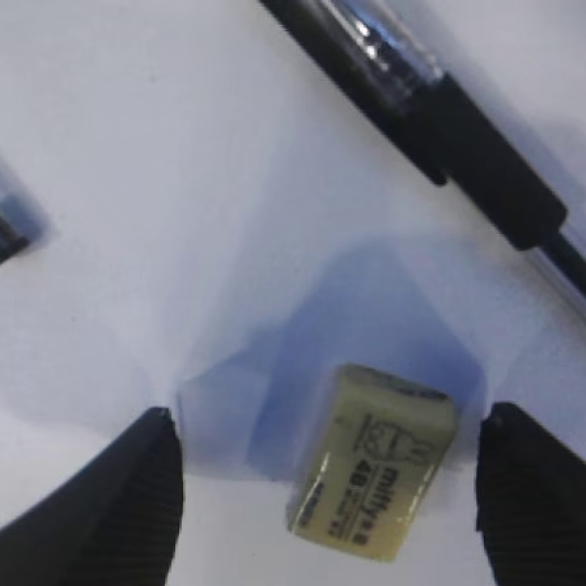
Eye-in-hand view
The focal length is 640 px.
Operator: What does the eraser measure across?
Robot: ~0.8 in.
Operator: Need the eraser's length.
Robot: ~1.3 in.
